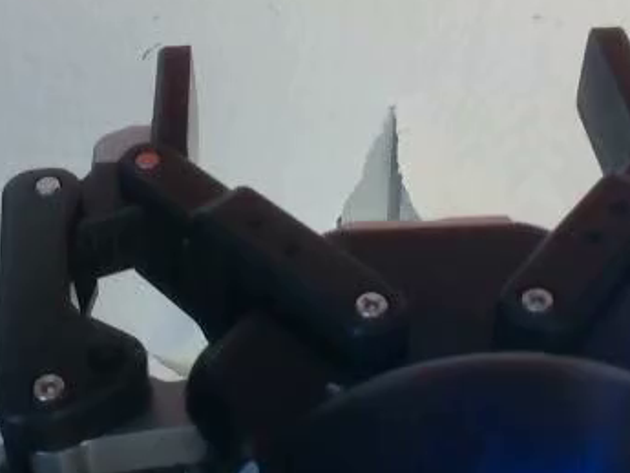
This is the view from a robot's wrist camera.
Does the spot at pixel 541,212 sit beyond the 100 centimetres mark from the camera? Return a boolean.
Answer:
False
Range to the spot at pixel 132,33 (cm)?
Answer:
64.3 centimetres.
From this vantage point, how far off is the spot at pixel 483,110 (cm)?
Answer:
70.3 centimetres.
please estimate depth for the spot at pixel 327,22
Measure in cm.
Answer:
64.5 centimetres.
